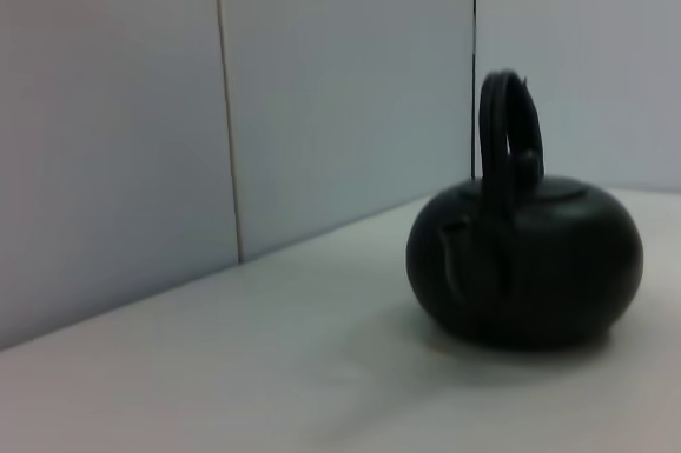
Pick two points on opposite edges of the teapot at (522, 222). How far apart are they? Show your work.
Real size: about 11.6 cm
Endpoints: (451, 187), (640, 280)
Size in pixels = sqrt((640 - 451)^2 + (280 - 187)^2) = 211 px
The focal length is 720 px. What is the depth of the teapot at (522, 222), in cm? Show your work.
Distance from the camera = focal length * real size / size in pixels = 720 * 11.6 / 211 = 39.6 cm
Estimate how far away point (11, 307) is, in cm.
45.9
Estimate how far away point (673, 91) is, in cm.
73.4
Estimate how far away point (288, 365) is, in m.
0.405
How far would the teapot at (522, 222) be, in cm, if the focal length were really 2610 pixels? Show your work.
Distance from the camera = focal length * real size / size in pixels = 2610 * 11.6 / 211 = 143.5 cm
